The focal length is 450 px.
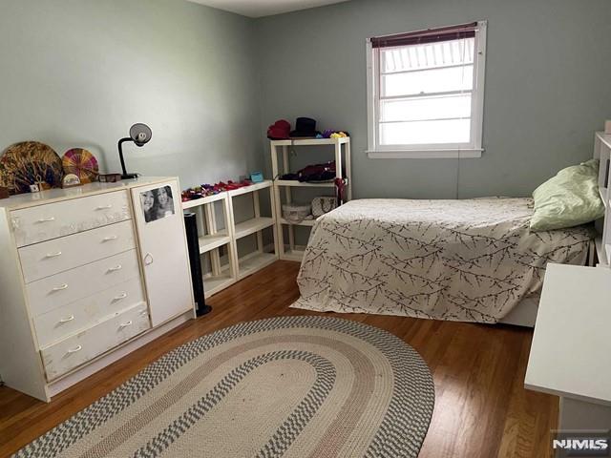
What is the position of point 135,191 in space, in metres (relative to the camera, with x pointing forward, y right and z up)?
(2.74, -1.03, 0.23)

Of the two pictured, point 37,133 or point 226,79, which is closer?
point 37,133

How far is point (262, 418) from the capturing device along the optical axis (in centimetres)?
211

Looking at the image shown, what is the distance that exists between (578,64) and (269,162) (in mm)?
2779

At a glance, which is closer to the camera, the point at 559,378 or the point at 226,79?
the point at 559,378

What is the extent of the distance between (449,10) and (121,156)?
8.93 feet

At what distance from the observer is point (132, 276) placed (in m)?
2.78

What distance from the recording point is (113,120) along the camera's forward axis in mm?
3121

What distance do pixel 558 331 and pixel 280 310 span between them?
90.0 inches

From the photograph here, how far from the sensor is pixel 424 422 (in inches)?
80.4

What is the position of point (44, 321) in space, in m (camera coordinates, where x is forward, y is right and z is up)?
(2.33, -1.34, -0.47)

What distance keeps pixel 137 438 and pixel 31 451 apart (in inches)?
18.1

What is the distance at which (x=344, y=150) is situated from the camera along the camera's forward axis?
4.20 meters

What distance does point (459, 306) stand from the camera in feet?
9.99

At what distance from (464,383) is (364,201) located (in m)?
1.92

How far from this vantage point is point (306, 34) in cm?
416

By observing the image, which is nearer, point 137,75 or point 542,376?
point 542,376

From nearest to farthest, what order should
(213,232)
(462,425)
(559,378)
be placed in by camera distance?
(559,378) < (462,425) < (213,232)

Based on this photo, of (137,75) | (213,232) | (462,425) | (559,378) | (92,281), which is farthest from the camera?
(213,232)

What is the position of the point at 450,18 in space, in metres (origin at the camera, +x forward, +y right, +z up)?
(3.58, 1.14, 1.66)

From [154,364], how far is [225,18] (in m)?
3.02

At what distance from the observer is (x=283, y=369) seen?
250 centimetres

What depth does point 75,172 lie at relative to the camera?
2867 millimetres
